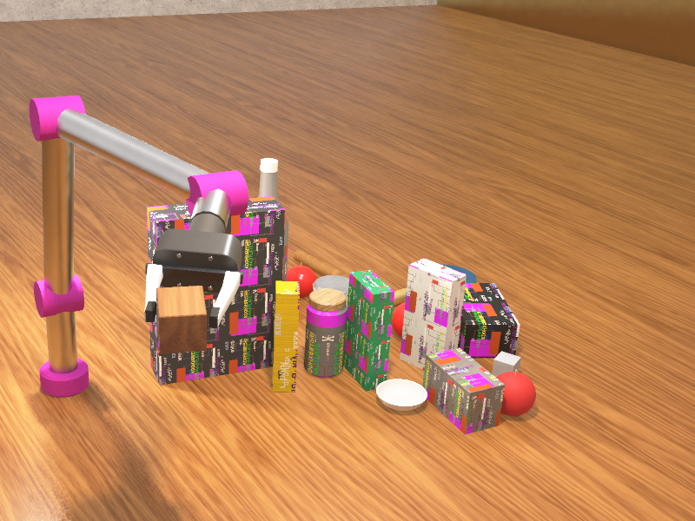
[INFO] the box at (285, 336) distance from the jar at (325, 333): 0.08 m.
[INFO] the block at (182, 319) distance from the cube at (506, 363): 0.77 m.
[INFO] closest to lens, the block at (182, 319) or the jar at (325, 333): The block.
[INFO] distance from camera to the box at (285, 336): 1.43 m.
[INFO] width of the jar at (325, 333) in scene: 0.06 m.
